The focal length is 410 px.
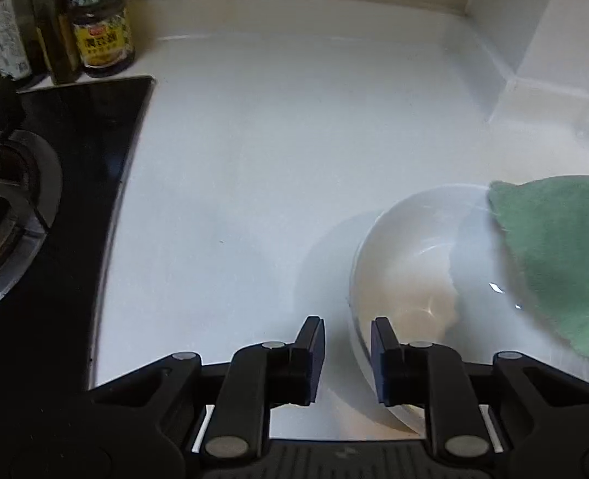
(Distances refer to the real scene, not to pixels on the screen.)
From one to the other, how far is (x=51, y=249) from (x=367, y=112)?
12.33 inches

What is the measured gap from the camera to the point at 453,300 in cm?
24.2

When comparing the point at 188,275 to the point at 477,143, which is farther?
the point at 477,143

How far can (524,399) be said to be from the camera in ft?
0.218

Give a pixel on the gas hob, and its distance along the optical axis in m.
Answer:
(20, 203), 0.253 m

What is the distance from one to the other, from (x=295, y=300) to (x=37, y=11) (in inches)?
15.76

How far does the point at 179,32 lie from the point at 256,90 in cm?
15.8

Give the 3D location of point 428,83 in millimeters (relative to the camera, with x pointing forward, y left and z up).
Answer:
(430, -150, 180)

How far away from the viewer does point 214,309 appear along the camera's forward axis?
0.268m

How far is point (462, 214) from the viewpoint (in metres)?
0.233

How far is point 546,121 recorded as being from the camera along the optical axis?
1.321ft

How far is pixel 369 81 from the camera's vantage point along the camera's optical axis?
420 mm

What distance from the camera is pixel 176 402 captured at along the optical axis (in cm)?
7.7

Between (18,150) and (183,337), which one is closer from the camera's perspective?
(183,337)

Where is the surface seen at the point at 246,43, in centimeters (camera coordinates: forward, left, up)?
(44.8, 6.3, 23.1)

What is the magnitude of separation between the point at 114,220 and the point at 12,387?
0.494ft

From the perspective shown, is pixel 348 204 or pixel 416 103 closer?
pixel 348 204

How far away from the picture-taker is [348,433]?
0.741 ft

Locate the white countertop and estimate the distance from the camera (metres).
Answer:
(266,159), 0.345 metres
